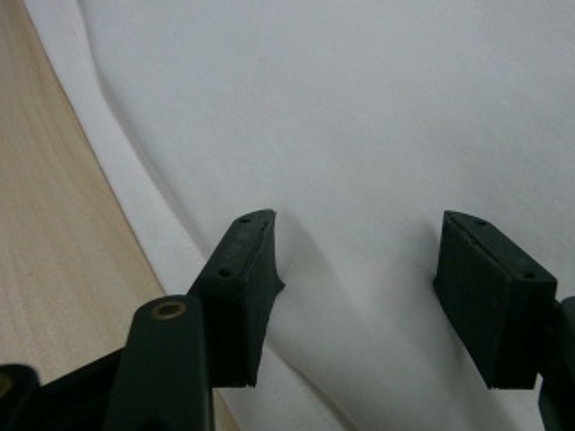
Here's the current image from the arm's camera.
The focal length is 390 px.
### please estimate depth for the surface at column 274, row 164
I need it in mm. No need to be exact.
About 112 mm

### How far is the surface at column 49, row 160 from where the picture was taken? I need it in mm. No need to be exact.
About 134 mm

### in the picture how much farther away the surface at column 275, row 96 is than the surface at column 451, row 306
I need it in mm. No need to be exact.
About 41 mm

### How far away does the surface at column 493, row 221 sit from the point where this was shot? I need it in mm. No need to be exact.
About 96 mm

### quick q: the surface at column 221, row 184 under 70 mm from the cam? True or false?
False

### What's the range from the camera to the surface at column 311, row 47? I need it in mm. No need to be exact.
About 133 mm

